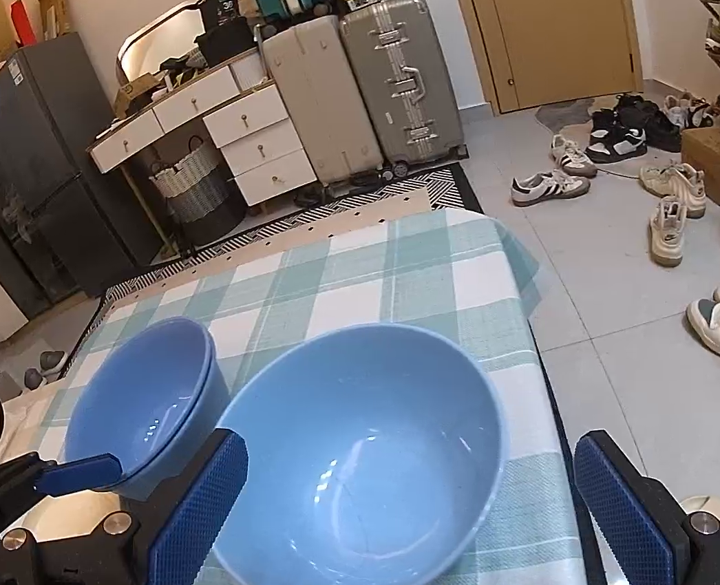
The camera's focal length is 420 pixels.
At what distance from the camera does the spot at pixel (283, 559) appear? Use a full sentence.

The z-distance from the camera to the spot at pixel (283, 559) is 0.21 m.

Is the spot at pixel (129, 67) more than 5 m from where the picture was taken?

No.

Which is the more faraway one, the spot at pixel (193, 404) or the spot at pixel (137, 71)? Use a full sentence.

Depth comparison of the spot at pixel (193, 404) and the spot at pixel (137, 71): the farther is the spot at pixel (137, 71).

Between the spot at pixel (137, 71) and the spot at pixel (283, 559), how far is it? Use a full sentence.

Measured point to point, the spot at pixel (283, 559) and the spot at pixel (137, 71) are 2.55 m apart.

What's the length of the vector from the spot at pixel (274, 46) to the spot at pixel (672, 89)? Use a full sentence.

Between the spot at pixel (274, 46) and the spot at pixel (672, 89), the distance is 2.25 m.

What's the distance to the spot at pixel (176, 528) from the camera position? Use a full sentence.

In this image, the depth of the spot at pixel (176, 528) is roughly 0.07 m.

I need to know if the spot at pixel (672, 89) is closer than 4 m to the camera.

Yes.

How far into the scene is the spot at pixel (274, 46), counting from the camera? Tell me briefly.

The depth of the spot at pixel (274, 46) is 1.59 m.

